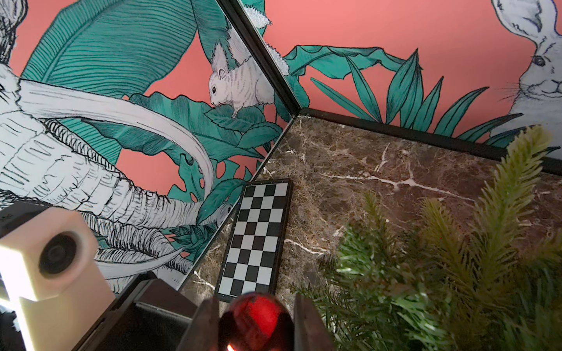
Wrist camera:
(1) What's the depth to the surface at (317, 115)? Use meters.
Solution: 0.770 meters
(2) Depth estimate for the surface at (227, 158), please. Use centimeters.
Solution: 72.6 centimeters
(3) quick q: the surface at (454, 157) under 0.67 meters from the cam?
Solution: yes
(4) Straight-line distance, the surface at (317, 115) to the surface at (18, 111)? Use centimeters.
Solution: 66.6 centimeters
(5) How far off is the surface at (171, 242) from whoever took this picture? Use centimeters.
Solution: 68.4 centimeters
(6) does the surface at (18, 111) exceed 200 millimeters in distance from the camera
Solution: yes
